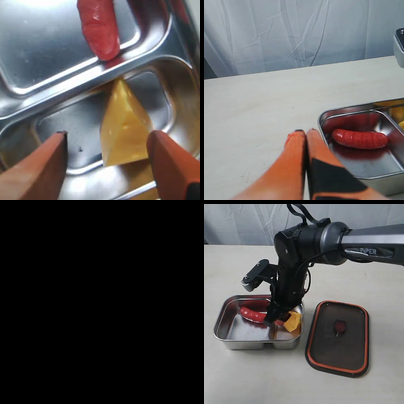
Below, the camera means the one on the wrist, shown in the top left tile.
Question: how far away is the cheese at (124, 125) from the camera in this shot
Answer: 13.5 centimeters

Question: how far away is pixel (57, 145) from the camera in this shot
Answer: 9.9 centimeters

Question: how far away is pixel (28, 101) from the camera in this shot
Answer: 15.0 centimeters

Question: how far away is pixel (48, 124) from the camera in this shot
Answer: 18.3 centimeters

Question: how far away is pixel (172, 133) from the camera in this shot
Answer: 17.4 centimeters

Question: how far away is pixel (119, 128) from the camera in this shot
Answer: 13.7 centimeters

